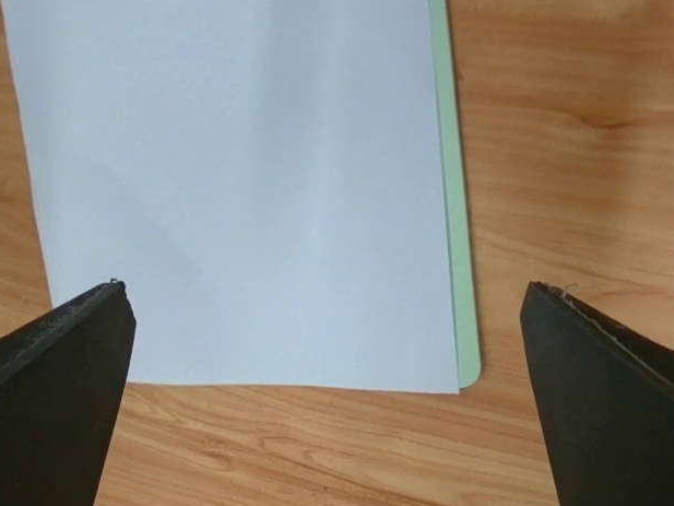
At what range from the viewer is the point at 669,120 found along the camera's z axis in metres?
0.26

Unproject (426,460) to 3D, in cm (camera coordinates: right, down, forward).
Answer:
(4.1, 9.4, 32.4)

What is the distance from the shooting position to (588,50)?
0.865ft

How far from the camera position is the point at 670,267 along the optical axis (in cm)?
27.2

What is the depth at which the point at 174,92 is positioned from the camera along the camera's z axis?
0.32m

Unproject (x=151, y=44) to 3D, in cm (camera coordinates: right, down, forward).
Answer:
(-8.7, -9.8, 32.2)

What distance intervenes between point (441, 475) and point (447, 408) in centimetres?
3.3

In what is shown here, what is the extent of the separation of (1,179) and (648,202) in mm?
316

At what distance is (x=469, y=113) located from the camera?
28.3 centimetres

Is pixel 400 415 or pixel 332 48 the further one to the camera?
pixel 400 415

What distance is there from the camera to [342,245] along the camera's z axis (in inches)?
12.35

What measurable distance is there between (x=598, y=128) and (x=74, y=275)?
0.26 m

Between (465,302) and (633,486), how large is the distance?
8.11 inches

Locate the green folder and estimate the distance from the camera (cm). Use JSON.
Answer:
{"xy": [442, 90], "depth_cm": 28.4}

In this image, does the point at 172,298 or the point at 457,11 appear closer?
the point at 457,11

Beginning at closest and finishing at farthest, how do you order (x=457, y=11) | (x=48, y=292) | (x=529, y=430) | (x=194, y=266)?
(x=457, y=11) < (x=529, y=430) < (x=194, y=266) < (x=48, y=292)

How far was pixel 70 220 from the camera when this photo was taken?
36.1 cm

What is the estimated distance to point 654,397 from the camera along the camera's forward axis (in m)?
0.09
